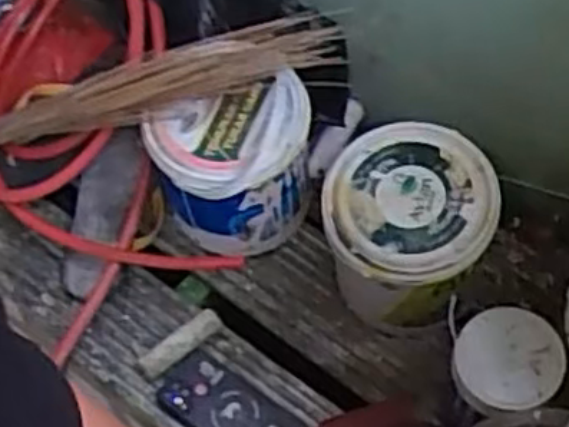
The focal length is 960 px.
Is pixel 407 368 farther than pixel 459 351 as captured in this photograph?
Yes

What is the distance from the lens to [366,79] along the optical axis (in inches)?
45.88

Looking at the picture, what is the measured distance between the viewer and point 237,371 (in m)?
1.108

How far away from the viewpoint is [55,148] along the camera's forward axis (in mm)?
1115

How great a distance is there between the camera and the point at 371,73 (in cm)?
115.5

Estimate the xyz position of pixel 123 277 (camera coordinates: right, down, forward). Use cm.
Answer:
(-18.8, 7.5, 113.4)

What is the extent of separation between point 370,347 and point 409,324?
5.4 centimetres

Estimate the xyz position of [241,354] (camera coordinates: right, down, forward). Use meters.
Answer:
(-0.050, 0.165, 1.120)

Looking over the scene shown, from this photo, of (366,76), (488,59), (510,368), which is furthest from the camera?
(366,76)

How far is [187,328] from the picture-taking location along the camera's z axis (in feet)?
3.626

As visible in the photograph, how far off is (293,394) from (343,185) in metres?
0.256

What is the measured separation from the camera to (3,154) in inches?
45.67

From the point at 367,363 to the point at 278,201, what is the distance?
0.218 m

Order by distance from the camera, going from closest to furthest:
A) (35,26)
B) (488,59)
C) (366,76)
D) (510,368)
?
(510,368), (488,59), (366,76), (35,26)

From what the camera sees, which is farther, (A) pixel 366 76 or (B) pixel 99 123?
(A) pixel 366 76

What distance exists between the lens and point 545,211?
3.663 feet

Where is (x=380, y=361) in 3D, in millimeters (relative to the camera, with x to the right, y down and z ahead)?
(113, 174, 1124)

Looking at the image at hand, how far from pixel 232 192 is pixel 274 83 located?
0.122 m

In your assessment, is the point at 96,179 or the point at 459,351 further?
the point at 96,179

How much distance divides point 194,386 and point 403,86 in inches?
16.72

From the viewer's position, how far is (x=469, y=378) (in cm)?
94.5

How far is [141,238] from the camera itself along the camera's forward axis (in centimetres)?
117.5

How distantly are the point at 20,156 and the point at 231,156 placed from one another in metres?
0.288
